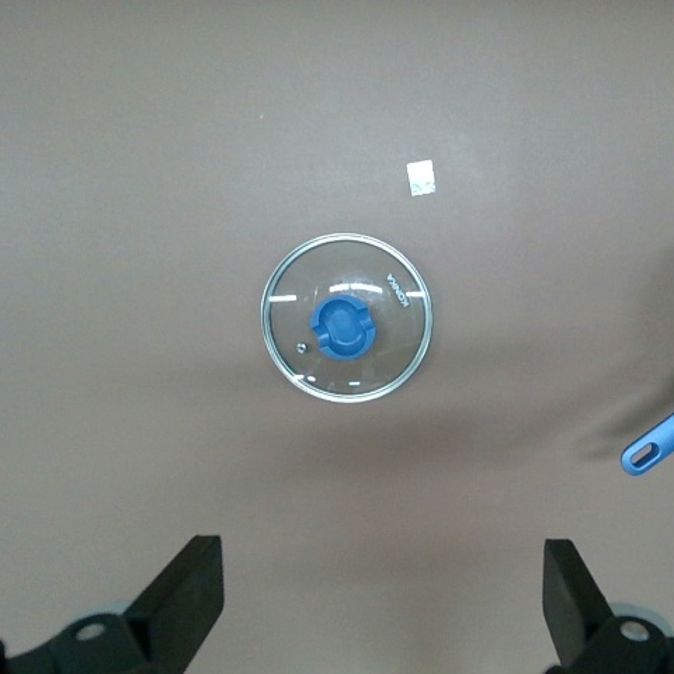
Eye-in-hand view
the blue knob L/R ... Left
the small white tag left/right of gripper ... Right
